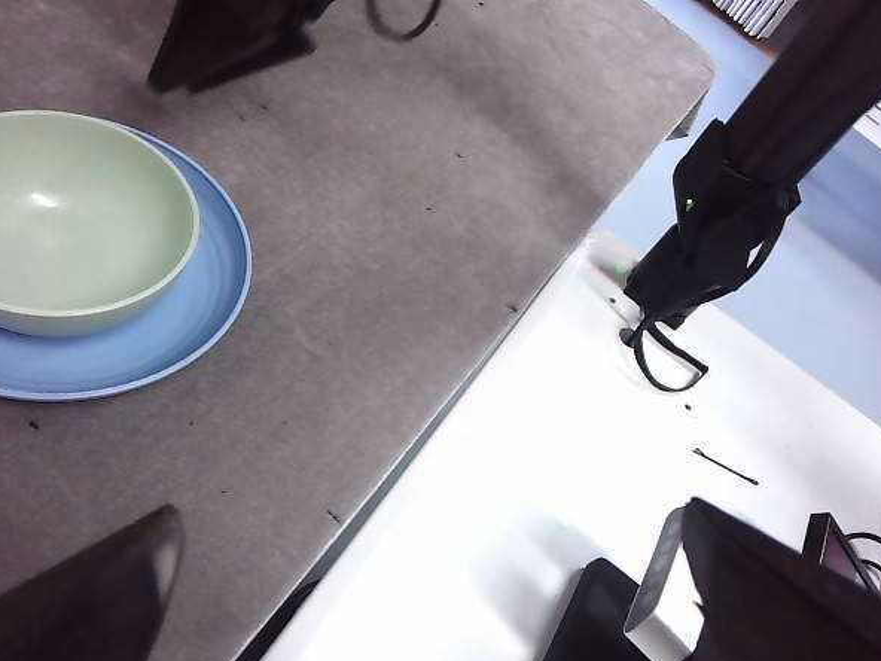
Considering only the image's vertical axis, the way the bowl at <69, 209> lies from the plate at <173, 319> is up.
To place the plate at <173, 319> at the black arm mount at <707, 224>, the robot would have to move it horizontally to the right in the image.
For the black arm mount at <707, 224> to get to the bowl at <69, 209>, it must be dragged across the image to the left.
